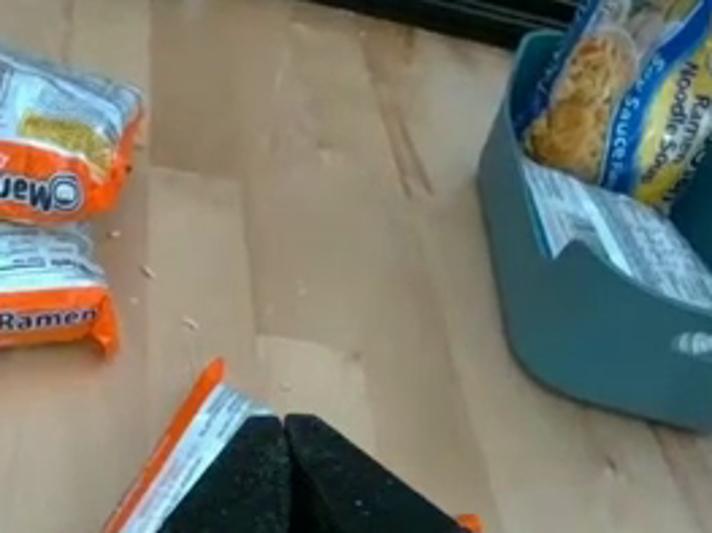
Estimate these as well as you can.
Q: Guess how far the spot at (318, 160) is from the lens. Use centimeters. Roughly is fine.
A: 48
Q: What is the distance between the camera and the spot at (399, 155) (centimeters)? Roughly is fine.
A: 51
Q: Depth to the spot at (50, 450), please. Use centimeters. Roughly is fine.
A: 29
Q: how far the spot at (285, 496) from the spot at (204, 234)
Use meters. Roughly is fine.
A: 0.33
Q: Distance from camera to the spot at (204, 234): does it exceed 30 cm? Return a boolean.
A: true
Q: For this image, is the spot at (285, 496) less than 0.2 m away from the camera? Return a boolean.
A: true
